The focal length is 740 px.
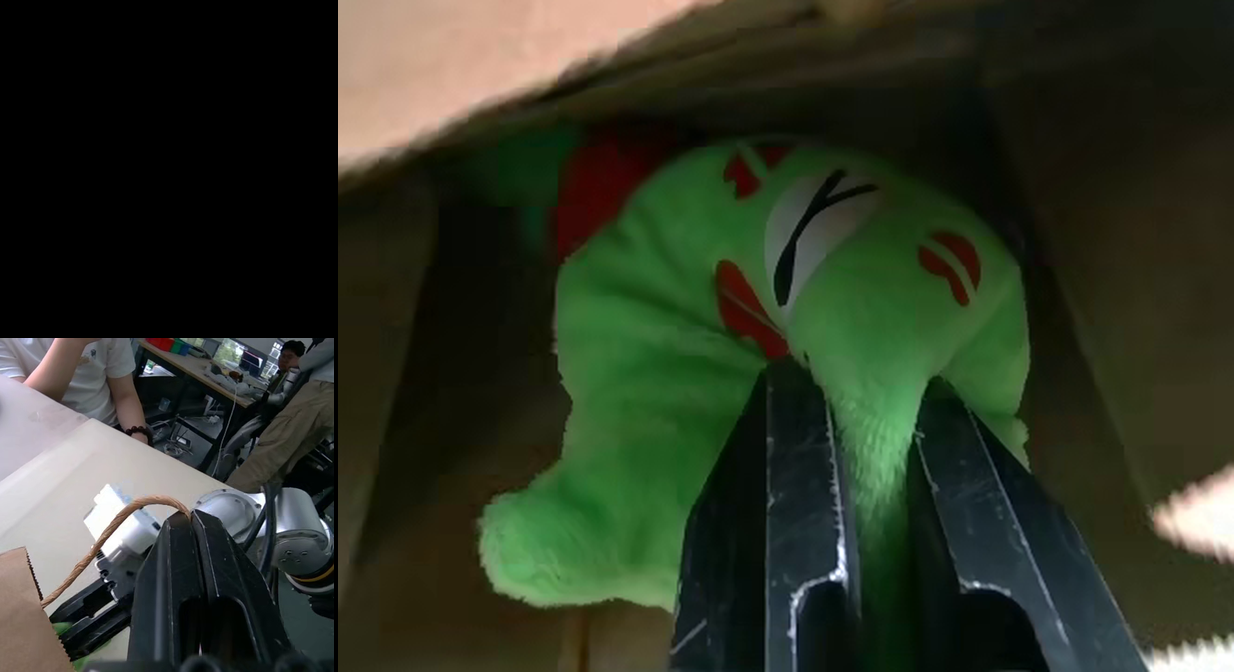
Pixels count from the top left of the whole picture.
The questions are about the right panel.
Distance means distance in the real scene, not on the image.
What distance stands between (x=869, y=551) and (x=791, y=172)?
0.188ft

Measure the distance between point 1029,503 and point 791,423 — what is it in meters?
0.024

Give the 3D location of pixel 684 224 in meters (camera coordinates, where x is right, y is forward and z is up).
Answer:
(-0.015, 0.110, 0.017)

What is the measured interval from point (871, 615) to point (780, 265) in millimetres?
44

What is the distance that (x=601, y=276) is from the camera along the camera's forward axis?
0.113 m

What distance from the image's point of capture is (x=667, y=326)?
0.106m

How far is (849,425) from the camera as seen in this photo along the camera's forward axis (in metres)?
0.074

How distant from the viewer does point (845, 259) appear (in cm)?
8.7

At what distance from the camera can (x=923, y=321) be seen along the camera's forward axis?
0.083m

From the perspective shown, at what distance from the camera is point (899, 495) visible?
0.236ft

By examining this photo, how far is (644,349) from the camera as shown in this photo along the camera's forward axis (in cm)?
10.5

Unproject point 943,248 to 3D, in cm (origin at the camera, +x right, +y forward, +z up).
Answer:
(2.0, 9.2, 1.1)

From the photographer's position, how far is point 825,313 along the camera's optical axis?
0.082m

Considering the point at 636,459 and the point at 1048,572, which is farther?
the point at 636,459

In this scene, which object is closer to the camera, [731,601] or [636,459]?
[731,601]

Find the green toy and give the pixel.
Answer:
(759, 354)

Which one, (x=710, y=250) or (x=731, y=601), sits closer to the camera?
(x=731, y=601)

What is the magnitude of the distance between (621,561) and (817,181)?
5.6 centimetres
